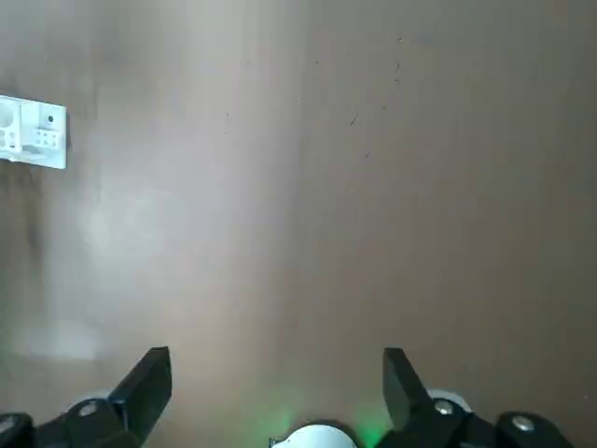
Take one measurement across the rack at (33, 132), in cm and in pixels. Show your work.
Physical size ≈ 9.9 cm
Opposite edges: (33, 101), (33, 164)
Size in the image = 164 − 101 = 63 px
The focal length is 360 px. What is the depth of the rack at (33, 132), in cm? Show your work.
Distance = focal length × physical size ÷ size in the image = 360 × 9.9 ÷ 63 = 56.6 cm
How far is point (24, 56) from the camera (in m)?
0.548
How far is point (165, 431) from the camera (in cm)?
69.6
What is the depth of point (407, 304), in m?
0.607
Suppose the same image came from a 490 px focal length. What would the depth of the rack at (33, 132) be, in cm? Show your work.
Distance = focal length × physical size ÷ size in the image = 490 × 9.9 ÷ 63 = 77.0 cm
